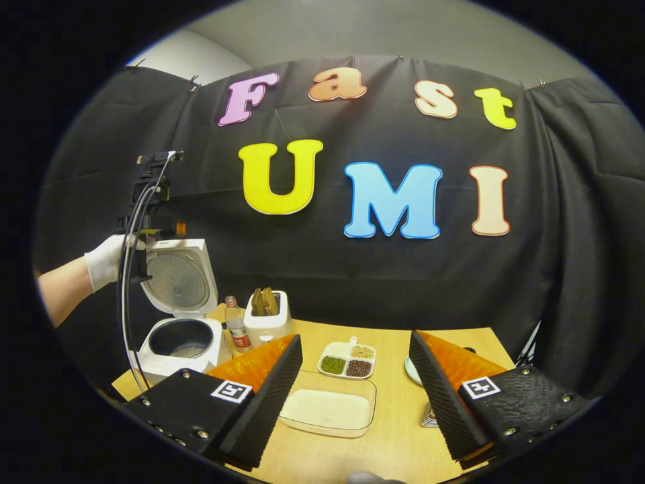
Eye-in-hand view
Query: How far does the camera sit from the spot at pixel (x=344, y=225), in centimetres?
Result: About 74.4 cm from the camera.
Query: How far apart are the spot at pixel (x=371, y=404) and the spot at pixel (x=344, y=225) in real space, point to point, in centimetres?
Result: Straight line: 62.3 cm.
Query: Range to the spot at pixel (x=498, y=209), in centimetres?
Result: 60.6 cm.
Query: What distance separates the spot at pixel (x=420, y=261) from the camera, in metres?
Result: 0.711 m.
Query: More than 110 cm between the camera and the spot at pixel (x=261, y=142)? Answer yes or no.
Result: no
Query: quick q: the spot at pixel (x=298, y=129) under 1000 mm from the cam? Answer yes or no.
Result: yes
